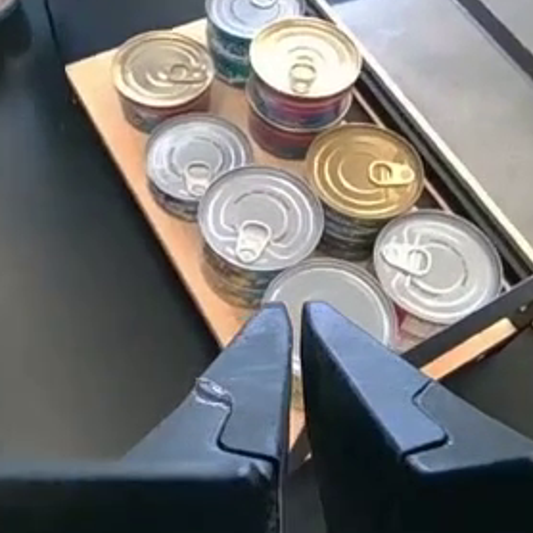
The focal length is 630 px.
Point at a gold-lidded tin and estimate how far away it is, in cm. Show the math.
Pixel: (162, 60)
Edges: (119, 92), (209, 60)
Size in pixels = sqrt((209 - 119)^2 + (92 - 60)^2) = 96 px
True size: about 8.1 cm
Distance = focal length * true size / size in pixels = 630 * 8.1 / 96 = 53.2 cm
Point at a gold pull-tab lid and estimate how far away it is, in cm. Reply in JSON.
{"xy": [388, 173], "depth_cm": 45.2}
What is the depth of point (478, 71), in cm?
180.5
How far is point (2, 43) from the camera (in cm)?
64.7
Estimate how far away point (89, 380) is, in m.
0.468
